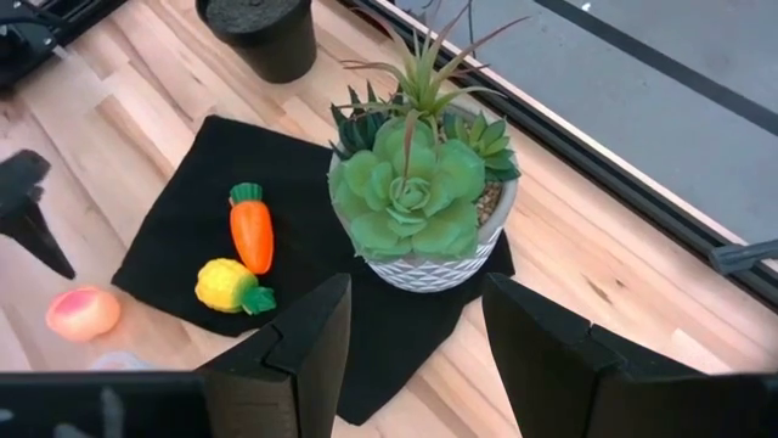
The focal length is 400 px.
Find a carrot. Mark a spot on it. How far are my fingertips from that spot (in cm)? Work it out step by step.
Where the fingertips would meet: pixel (424, 290), depth ≈ 10.9 cm
Carrot: pixel (252, 231), depth ≈ 38.3 cm
Ahead = object depth - fingertip depth = 38.3 - 10.9 = 27.4 cm
Right of the fingertips ≈ -14.1 cm
Down from the fingertips ≈ -1.0 cm
Total distance = sqrt(ahead^2 + right^2 + down^2) = sqrt(27.4^2 + (-14.1)^2 + (-1.0)^2) = 30.8 cm
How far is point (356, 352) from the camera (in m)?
0.35
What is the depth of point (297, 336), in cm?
6.9
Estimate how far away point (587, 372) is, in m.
0.06
